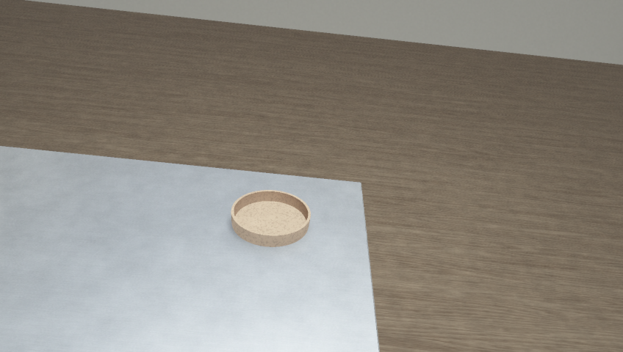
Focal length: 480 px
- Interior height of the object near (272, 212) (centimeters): 1.9
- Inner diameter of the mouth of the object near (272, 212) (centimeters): 11.4
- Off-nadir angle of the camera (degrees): 60
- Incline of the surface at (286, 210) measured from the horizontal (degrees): 0
